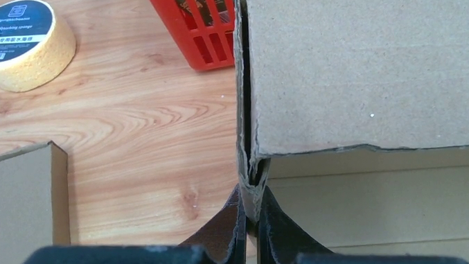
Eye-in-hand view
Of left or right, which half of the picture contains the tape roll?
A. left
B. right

A

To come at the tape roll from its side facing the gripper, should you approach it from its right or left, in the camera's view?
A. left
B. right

B

